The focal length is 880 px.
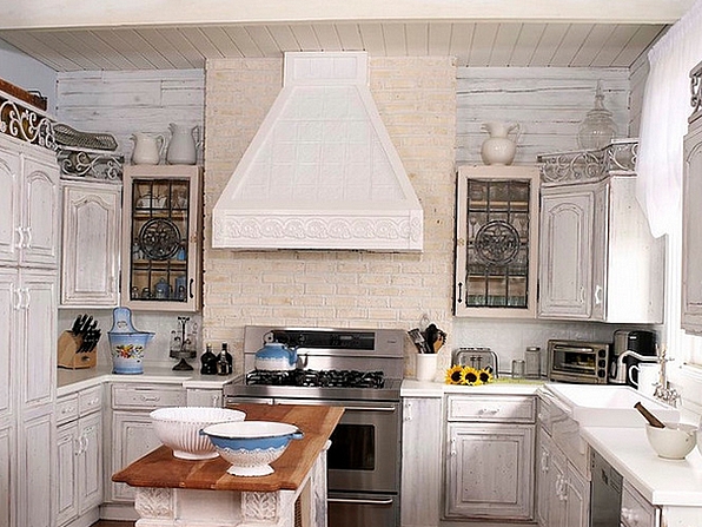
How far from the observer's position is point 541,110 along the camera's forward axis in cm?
587

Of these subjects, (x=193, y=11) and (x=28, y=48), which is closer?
(x=193, y=11)

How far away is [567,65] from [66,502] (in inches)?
162

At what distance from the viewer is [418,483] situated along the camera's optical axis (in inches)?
200

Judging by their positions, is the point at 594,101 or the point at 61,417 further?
the point at 594,101

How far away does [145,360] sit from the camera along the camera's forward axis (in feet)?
20.0

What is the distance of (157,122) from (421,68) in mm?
1868

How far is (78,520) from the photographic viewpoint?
5117 mm

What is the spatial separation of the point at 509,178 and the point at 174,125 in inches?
90.7

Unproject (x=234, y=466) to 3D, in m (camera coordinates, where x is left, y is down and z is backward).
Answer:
(0.36, 0.62, -2.66)

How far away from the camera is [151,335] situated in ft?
18.7

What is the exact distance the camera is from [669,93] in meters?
4.21

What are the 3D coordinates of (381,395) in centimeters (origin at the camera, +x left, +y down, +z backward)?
(-17, 75, -497)

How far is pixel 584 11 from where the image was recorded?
4.36m

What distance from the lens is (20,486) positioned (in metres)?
4.25

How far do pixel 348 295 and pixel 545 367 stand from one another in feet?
4.51

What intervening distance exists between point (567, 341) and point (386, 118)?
5.98 ft

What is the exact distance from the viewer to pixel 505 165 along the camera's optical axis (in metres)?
5.62

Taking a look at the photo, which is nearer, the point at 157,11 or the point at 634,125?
the point at 157,11

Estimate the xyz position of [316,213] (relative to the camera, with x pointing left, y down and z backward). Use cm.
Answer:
(20, -29, -519)

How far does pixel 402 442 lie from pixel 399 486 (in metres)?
0.25
